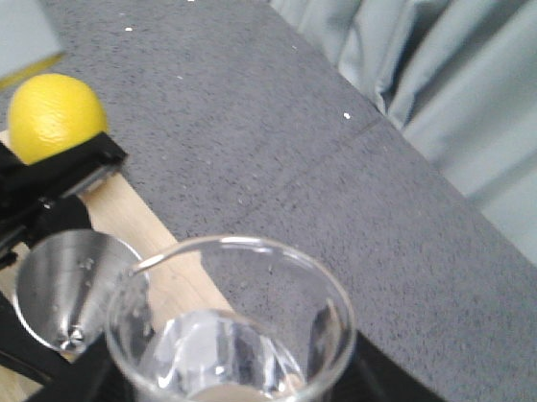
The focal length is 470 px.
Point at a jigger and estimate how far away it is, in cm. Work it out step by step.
Location: (66, 278)
Endpoints: (39, 341), (96, 231)
Apparent span = √((96 - 39)² + (341 - 231)²) = 124 px
Actual span ≈ 4.2 cm
Distance = focal length × actual span / apparent span = 470 × 4.2 / 124 = 15.9 cm
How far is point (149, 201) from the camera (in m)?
0.383
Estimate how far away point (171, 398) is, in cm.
8.3
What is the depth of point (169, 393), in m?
0.084
